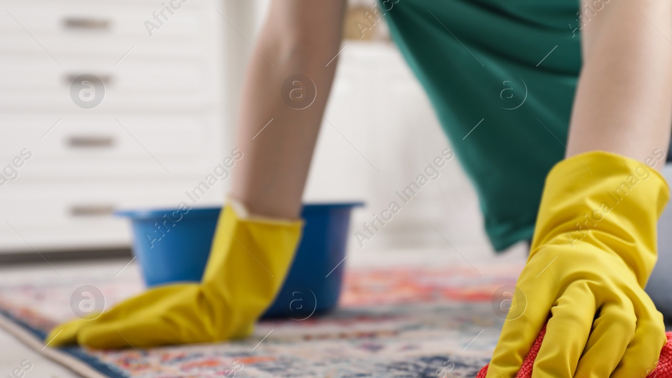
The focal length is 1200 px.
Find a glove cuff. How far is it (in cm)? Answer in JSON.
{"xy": [604, 206], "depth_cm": 104.2}
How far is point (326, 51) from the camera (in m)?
1.508
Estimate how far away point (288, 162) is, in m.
1.480
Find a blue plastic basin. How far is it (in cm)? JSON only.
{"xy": [196, 235], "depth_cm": 169.1}
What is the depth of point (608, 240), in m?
1.029
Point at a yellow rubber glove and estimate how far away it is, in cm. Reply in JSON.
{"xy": [588, 283], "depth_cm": 97.7}
